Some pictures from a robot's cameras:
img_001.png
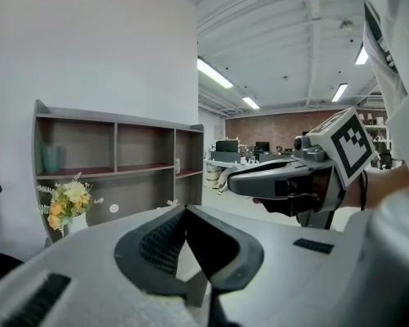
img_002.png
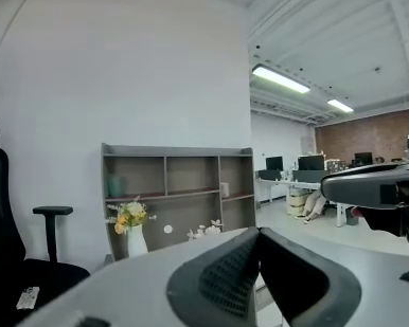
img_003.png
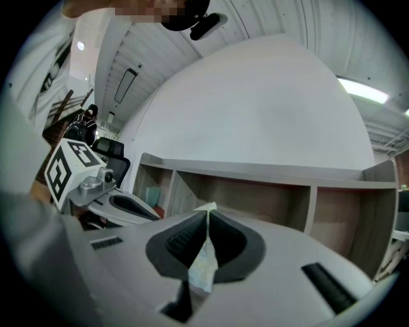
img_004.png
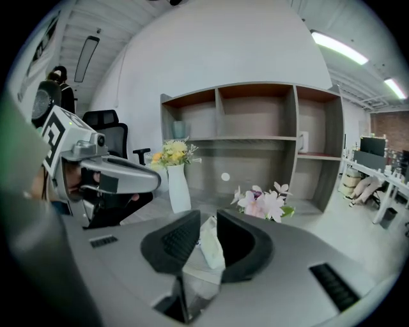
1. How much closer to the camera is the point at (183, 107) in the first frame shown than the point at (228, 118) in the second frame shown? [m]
0.31
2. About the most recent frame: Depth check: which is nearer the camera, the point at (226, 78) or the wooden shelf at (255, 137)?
wooden shelf at (255, 137)
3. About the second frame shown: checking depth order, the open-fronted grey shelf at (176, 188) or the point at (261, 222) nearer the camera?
open-fronted grey shelf at (176, 188)
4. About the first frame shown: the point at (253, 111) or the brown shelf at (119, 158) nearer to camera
brown shelf at (119, 158)
